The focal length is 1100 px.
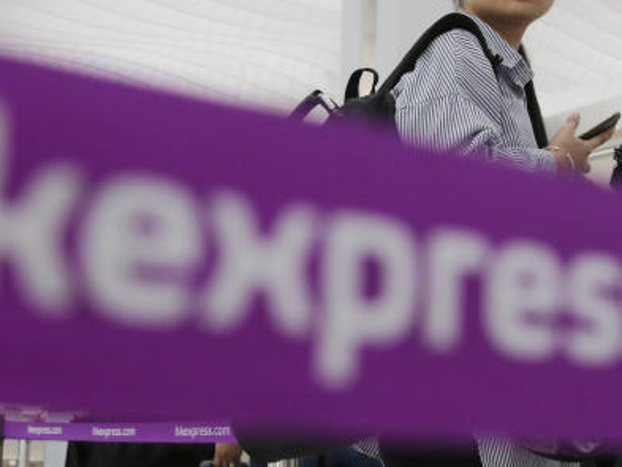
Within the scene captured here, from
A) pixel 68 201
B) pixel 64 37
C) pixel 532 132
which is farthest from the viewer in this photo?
pixel 64 37

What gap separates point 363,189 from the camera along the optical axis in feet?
1.62

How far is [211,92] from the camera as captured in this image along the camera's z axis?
483 mm

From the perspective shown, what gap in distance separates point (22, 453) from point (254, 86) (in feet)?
48.5

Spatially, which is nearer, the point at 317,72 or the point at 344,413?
the point at 344,413

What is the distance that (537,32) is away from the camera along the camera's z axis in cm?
1607

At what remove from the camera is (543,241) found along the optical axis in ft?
1.82

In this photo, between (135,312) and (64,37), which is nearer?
(135,312)

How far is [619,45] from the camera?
17368mm

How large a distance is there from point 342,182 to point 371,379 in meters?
0.09

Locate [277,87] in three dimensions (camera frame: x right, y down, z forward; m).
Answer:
(-0.59, -2.55, 19.48)

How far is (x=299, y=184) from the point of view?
1.56 ft

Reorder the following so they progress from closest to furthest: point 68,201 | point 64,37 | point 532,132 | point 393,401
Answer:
point 68,201, point 393,401, point 532,132, point 64,37

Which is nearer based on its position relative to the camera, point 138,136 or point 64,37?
point 138,136

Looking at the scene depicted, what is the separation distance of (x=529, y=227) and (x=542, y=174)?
0.03 metres

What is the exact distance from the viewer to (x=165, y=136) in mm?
446

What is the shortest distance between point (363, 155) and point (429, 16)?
3.40 metres

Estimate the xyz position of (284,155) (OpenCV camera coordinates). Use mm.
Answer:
(-12, -33, 474)

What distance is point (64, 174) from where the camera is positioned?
423 millimetres

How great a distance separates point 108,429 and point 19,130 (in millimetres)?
2639

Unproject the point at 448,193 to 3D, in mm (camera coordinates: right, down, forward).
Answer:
(64, -18, 519)

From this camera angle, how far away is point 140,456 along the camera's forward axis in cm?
342

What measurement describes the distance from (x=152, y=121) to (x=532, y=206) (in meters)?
0.21
